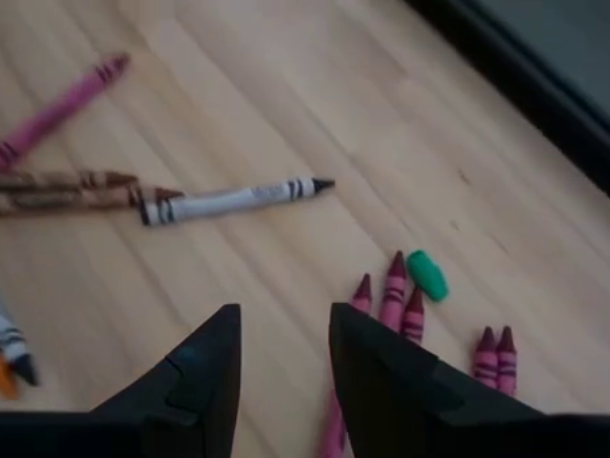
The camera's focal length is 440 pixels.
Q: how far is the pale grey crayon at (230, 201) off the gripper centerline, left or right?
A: left: 1.7cm
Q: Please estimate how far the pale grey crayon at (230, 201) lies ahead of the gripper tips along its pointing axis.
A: 9.9cm
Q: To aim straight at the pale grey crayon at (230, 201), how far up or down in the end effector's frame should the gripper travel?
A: up: 0.4cm
